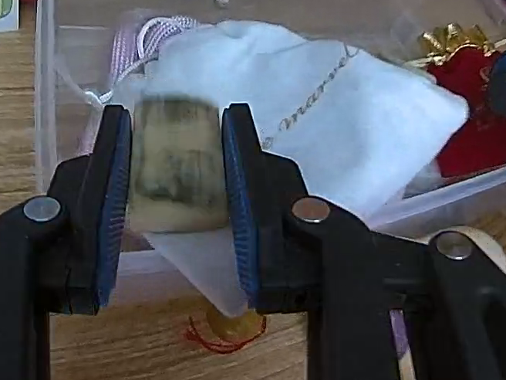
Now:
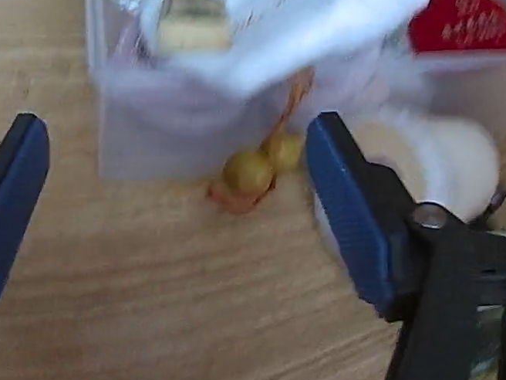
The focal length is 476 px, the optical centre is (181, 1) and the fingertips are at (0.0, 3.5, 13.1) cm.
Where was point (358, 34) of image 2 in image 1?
[388, 176]
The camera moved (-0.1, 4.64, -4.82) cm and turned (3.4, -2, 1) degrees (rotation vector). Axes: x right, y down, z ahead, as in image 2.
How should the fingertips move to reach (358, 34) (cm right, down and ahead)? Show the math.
In image 1: (388, 176)
Lens distortion: too large to triangulate
Depth by eye ~ 15.6 cm
Right of the camera ~ 6.1 cm
Down from the camera ~ 1.2 cm
Offset = (right, down, depth) - fingertips = (6.1, 1.2, 15.6) - (0.0, 3.5, 13.1) = (6.1, -2.3, 2.5) cm
Between the fingers? no
